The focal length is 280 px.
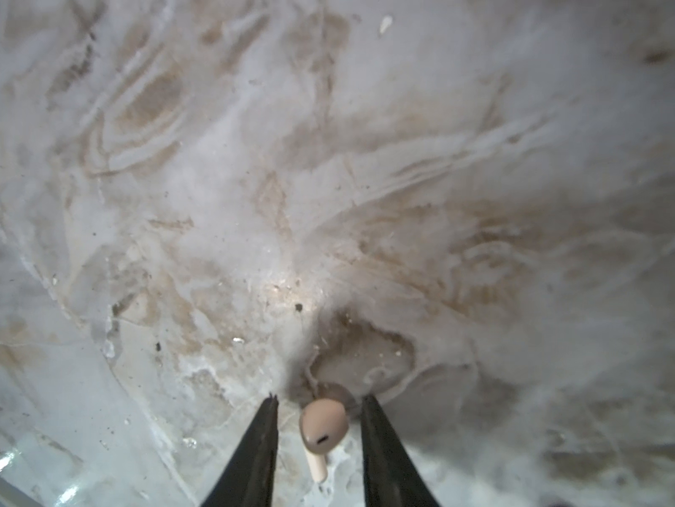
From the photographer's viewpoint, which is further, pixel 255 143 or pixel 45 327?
pixel 45 327

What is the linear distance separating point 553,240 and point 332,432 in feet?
0.272

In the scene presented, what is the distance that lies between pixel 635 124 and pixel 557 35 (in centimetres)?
2.4

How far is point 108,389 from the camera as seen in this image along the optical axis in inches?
4.91

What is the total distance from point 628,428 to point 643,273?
4.1 centimetres

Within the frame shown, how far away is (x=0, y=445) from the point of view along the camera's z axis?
0.160 m

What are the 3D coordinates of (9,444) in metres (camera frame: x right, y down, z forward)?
(-0.195, 0.106, 0.157)

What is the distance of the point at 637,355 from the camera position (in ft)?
0.252

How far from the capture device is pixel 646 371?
7.7 centimetres

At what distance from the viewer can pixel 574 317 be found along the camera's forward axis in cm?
7.7

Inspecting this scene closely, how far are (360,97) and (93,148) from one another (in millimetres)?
95

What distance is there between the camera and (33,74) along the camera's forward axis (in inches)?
3.64

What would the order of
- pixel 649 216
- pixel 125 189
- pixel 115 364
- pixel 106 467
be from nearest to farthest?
pixel 649 216 → pixel 125 189 → pixel 115 364 → pixel 106 467

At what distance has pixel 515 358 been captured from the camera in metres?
0.083

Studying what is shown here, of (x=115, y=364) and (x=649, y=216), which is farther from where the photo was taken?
(x=115, y=364)

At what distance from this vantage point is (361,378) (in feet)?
0.312

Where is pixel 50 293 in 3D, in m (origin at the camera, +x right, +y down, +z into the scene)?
(-0.127, 0.016, 0.117)
